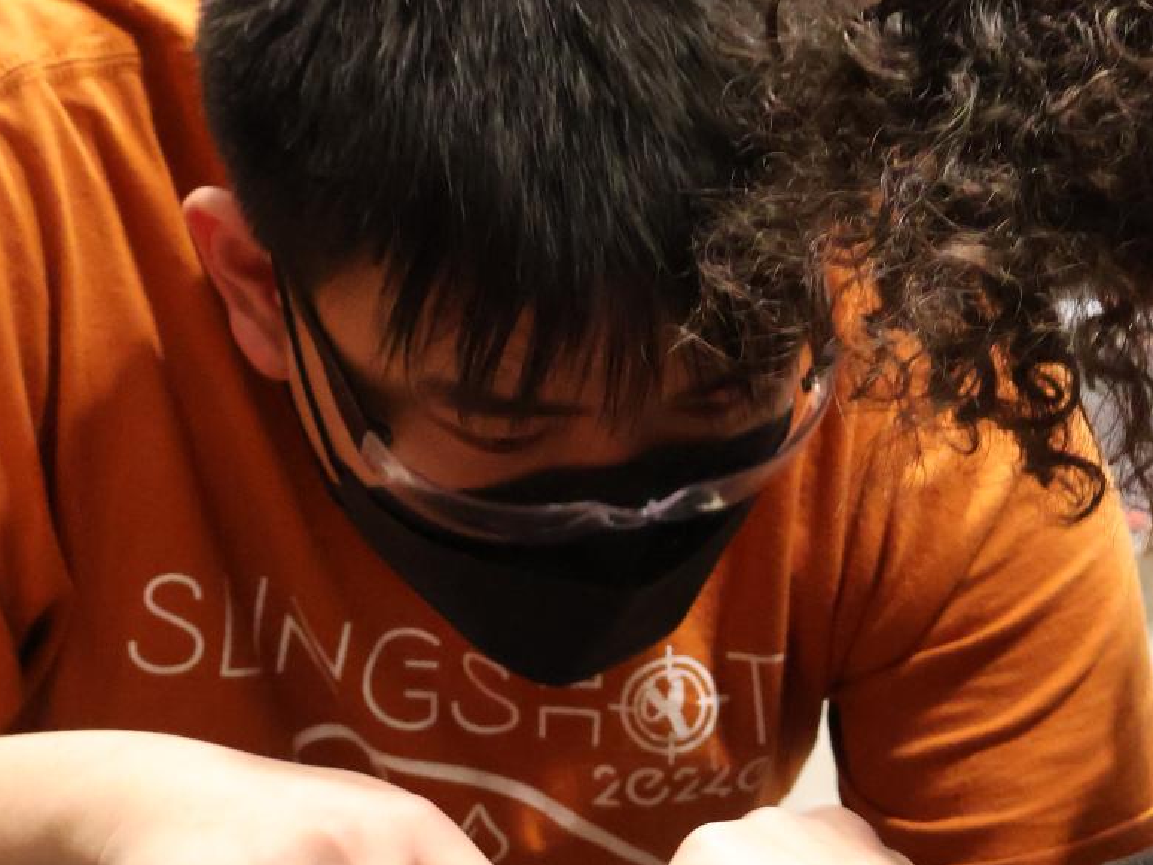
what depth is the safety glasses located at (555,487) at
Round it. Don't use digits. One hundred twenty-eight centimetres.
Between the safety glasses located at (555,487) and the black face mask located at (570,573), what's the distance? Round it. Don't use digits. Four centimetres.
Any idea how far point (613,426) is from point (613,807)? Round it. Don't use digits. Twenty-three centimetres.
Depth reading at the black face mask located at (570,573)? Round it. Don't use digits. One hundred thirty-one centimetres.
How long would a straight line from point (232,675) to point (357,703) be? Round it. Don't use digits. Four centimetres.
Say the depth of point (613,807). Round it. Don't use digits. One hundred forty-six centimetres.
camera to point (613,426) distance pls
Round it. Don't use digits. One hundred twenty-six centimetres.
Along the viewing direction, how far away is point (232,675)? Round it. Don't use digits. One hundred forty-two centimetres.
